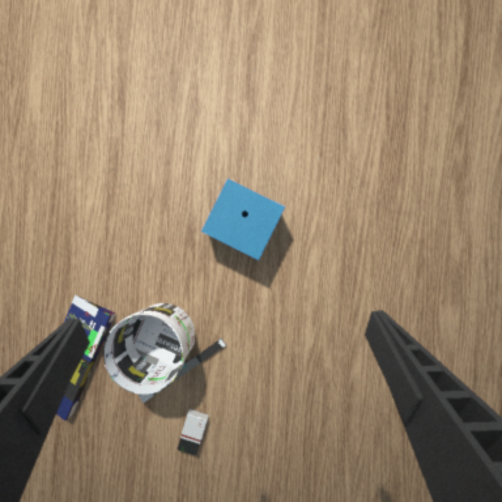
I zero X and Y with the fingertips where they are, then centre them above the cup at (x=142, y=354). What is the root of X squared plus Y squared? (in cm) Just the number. 14.2
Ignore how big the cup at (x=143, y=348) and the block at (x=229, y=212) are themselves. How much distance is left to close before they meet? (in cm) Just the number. 10.5
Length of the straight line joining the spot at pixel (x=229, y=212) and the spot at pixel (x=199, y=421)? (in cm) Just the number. 27.5
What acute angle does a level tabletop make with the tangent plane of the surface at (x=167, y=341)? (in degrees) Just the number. 0
